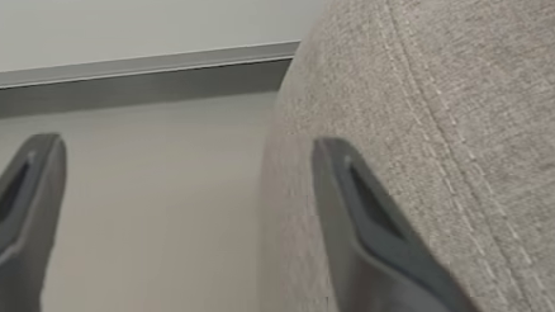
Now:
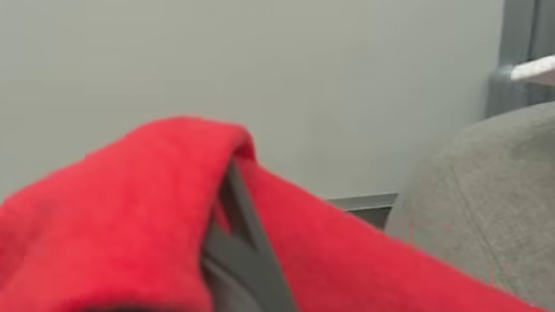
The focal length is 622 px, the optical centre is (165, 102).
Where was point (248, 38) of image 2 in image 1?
out of view
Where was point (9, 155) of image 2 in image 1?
out of view
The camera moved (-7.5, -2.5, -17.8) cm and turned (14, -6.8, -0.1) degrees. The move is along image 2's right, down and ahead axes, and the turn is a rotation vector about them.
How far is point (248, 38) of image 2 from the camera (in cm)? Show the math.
Match in image 1: out of view, so can't triangulate
Depth ≈ 66.6 cm
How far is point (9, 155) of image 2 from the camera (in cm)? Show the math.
Match in image 1: out of view, so can't triangulate
Depth ≈ 75.5 cm
